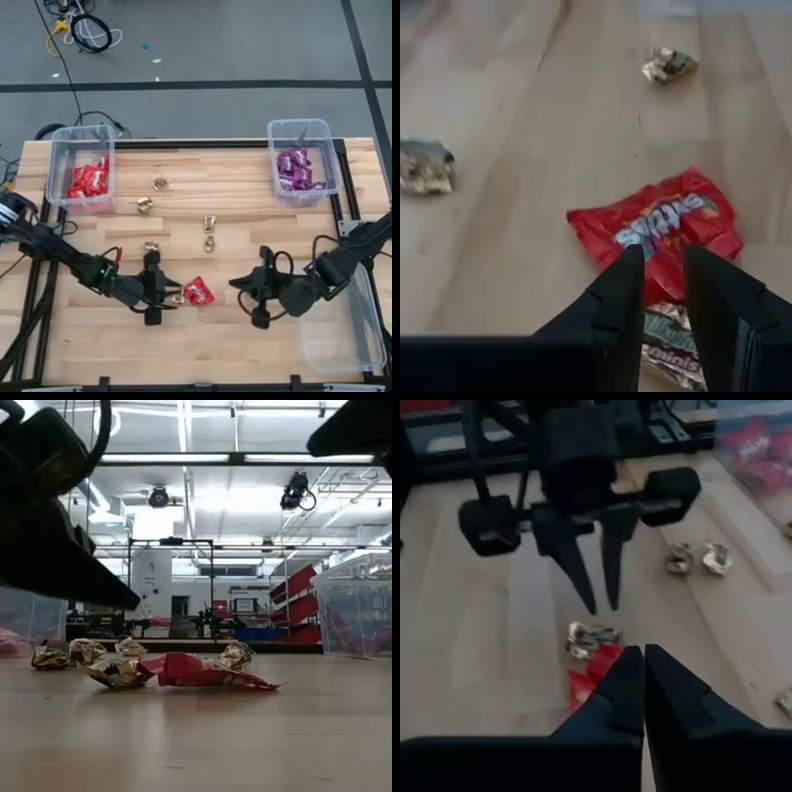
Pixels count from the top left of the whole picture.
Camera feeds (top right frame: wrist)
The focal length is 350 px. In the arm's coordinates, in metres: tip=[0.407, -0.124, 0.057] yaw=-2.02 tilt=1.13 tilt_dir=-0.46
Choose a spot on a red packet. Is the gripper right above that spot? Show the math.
Red packet: at (659, 225)
Going straight down, the gripper lands at: (651, 317)
Gap right in the image ≈ 0.005 m
Gap up in the image ≈ 0.039 m
Image right, in the arm's axes = (cos(yaw), sin(yaw)) = (cos(-2.02), sin(-2.02)) = (-0.434, -0.901)
Image up, in the arm's axes = (-sin(yaw), cos(yaw)) = (0.901, -0.434)
Move = gap right × image right + gap up × image up = 0.005 × (-0.434, -0.901) + 0.039 × (0.901, -0.434) = (0.033, -0.021) m
New position = tip + move = (0.407, -0.124) + (0.033, -0.021) = (0.440, -0.145) m
Length of the move = √(0.033² + (-0.021)²) = 0.039 m
Lined up (within 0.02 m)? 0.039 ≥ 0.02, so no
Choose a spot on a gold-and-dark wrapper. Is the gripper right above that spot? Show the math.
Gold-and-dark wrapper: at (667, 338)
Going straight down, the gripper lands at: (651, 317)
Gap right in the image ≈ 0.006 m
Gap up in the image ≈ -0.008 m
Image right, in the arm's axes = (cos(yaw), sin(yaw)) = (cos(-2.02), sin(-2.02)) = (-0.434, -0.901)
Image up, in the arm's axes = (-sin(yaw), cos(yaw)) = (0.901, -0.434)
Move = gap right × image right + gap up × image up = 0.006 × (-0.434, -0.901) + (-0.008) × (0.901, -0.434) = (-0.010, -0.002) m
New position = tip + move = (0.407, -0.124) + (-0.010, -0.002) = (0.397, -0.126) m
Length of the move = √((-0.010)² + (-0.002)²) = 0.010 m
Lined up (within 0.02 m)? 0.010 < 0.02, so yes
